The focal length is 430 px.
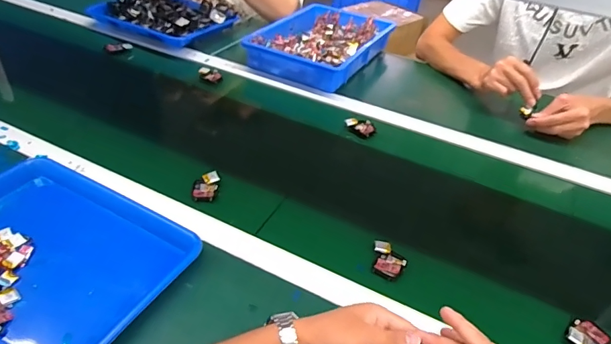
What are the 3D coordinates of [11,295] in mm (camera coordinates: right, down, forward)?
(-337, 141, 485)

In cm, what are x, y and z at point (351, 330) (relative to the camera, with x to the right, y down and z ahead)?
(4.3, 15.1, 40.7)

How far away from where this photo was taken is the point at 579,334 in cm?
49.9

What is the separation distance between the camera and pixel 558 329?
0.518m

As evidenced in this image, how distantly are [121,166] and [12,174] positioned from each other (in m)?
1.452

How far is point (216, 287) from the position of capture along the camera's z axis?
55.6cm

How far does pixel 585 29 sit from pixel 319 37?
567 mm

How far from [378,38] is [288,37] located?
8.44 inches

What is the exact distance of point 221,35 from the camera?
110.2 centimetres

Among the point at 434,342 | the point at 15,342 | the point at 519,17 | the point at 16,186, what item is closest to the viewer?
the point at 434,342

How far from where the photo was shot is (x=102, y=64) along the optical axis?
5.748 ft

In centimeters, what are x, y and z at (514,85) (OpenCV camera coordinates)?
(40.4, -16.7, 85.9)

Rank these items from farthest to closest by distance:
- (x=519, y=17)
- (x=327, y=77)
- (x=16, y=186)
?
(x=519, y=17), (x=327, y=77), (x=16, y=186)

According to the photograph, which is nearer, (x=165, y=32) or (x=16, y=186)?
(x=16, y=186)

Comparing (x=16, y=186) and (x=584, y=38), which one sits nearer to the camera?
(x=16, y=186)

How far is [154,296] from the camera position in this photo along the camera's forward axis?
484mm

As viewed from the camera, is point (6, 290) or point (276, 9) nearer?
point (6, 290)

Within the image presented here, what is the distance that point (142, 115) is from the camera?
1.970 metres

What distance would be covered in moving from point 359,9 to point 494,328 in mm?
2259

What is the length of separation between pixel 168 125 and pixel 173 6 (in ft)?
3.284

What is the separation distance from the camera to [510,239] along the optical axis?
1065mm

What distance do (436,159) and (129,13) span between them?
801 millimetres

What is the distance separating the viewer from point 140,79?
6.140ft
